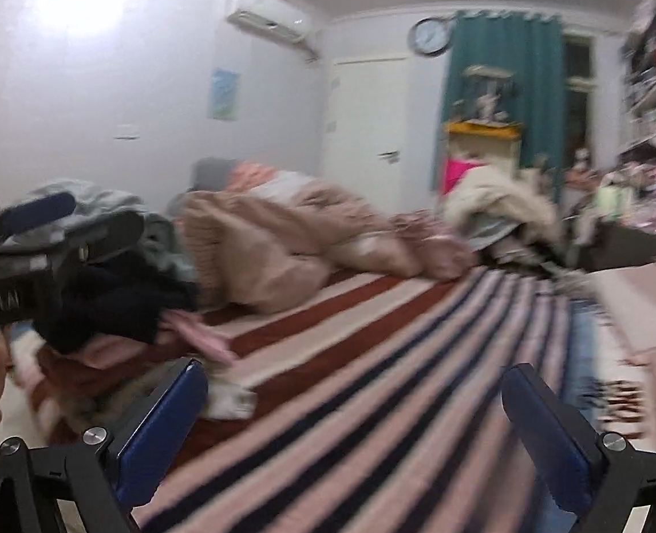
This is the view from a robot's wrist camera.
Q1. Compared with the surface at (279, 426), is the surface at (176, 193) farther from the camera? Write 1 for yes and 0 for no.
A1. 1

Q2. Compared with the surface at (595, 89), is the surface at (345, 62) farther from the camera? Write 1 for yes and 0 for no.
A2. 1

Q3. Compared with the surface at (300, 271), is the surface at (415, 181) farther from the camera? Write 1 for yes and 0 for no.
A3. 1

